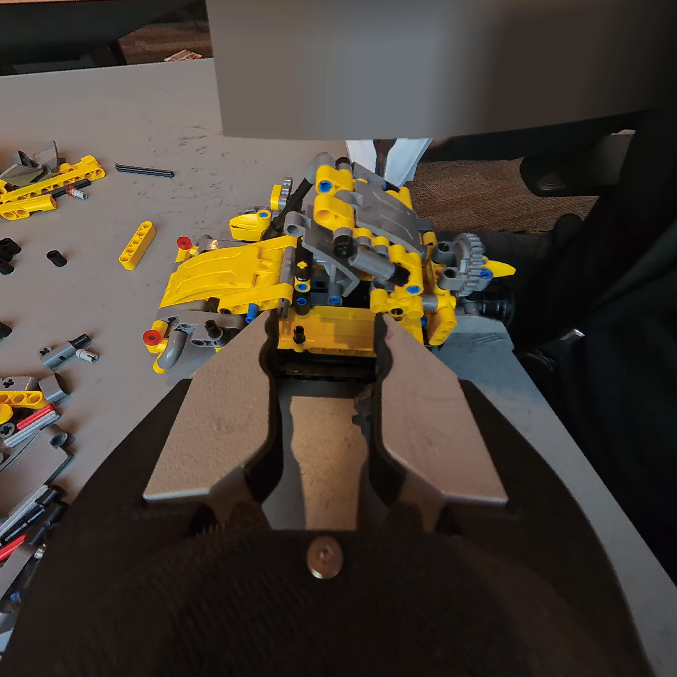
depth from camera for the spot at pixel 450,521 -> 6.0 centimetres
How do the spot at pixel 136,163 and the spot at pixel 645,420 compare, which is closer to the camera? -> The spot at pixel 645,420
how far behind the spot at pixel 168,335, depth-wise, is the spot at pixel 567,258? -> 14.0 centimetres
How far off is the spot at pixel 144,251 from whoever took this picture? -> 21.1 centimetres
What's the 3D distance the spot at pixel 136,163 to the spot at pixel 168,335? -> 20.1 centimetres
